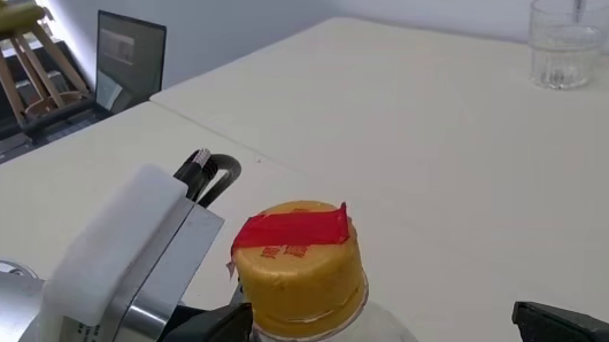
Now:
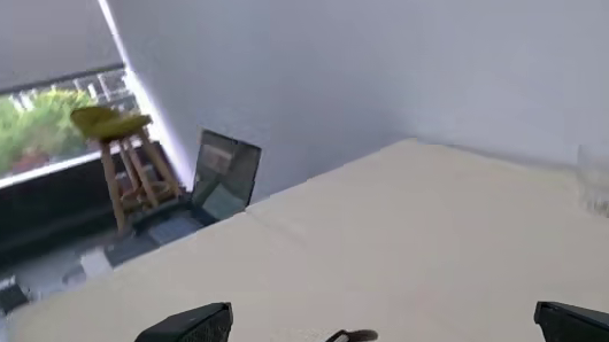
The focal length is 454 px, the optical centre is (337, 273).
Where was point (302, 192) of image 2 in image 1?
[218, 78]
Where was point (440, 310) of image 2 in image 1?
[370, 193]
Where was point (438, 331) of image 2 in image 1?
[366, 215]
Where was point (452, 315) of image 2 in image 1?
[383, 198]
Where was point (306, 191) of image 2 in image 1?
[222, 77]
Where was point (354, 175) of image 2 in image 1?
[279, 58]
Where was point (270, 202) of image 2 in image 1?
[180, 90]
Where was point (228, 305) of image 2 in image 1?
on the gripper
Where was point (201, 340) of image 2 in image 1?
on the gripper
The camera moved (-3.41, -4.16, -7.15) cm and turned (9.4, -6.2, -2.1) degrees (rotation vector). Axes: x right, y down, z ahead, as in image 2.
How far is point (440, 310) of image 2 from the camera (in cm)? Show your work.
Match in image 1: (370, 193)
Lens distortion: small
With the camera's turn undone = (370, 193) rotated by (-9.4, 6.2, 2.1) degrees = (421, 270)
Shift in y = 270 - 310 = -40 px
Pixels from centre = 270 - 273 = -3 px
Depth = (focal length · move down - pixels from centre · move ahead) / shift = (454 · (-4.16) - (-3) · (-7.15)) / (-40) = (-1888.64 - 21.45) / (-40) = -1910.09 / (-40) = 47.8 cm
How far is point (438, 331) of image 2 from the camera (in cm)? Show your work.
Match in image 1: (366, 215)
Lens distortion: small
With the camera's turn undone = (366, 215) rotated by (-9.4, 6.2, 2.1) degrees = (416, 292)
Shift in y = 292 - 331 = -39 px
Pixels from centre = 292 - 273 = 19 px
Depth = (focal length · move down - pixels from centre · move ahead) / shift = (454 · (-4.16) - 19 · (-7.15)) / (-39) = (-1888.64 - (-135.85)) / (-39) = -1752.79 / (-39) = 44.9 cm
